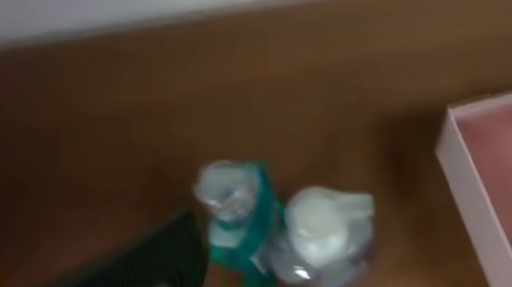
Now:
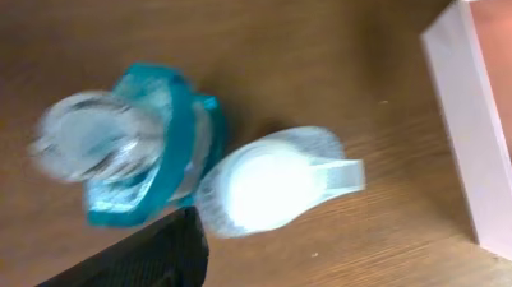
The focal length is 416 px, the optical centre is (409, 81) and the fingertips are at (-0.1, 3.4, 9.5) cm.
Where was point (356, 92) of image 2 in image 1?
[389, 205]
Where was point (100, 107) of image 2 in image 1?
[228, 166]
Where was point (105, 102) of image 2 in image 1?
[231, 164]
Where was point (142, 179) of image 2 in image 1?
[241, 223]
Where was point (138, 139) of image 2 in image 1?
[244, 187]
